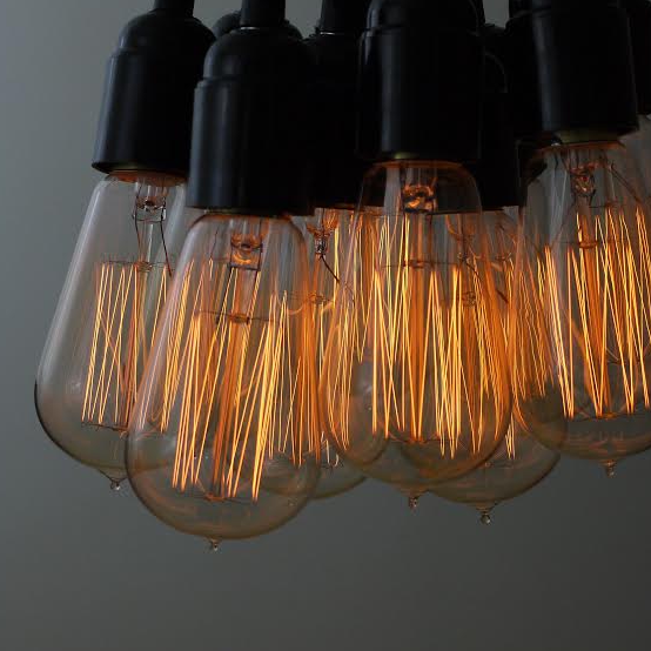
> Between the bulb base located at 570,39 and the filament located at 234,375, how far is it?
166 millimeters
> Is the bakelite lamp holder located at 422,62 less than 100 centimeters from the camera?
Yep
